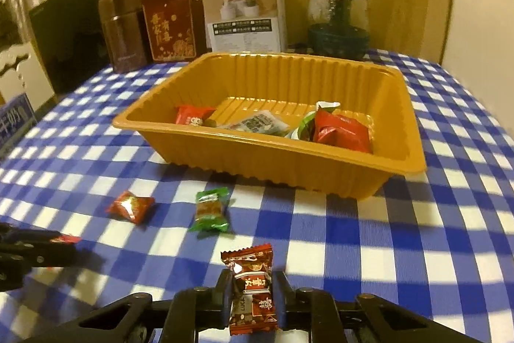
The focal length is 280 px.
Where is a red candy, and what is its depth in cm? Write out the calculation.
Position in the image: (131, 207)
Opposite edges: (126, 219), (136, 195)
Span in the image = √((136 - 126)² + (219 - 195)²) = 26 px
Real span ≈ 2.2 cm
Depth = focal length × real span / span in the image = 280 × 2.2 / 26 = 23.7 cm
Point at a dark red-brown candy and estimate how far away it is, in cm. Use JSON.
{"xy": [253, 288], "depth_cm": 13.1}
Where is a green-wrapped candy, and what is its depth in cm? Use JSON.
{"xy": [212, 210], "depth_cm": 21.3}
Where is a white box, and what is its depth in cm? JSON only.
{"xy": [246, 20], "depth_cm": 40.3}
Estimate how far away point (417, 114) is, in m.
0.321
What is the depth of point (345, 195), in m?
0.226
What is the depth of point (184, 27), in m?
0.452
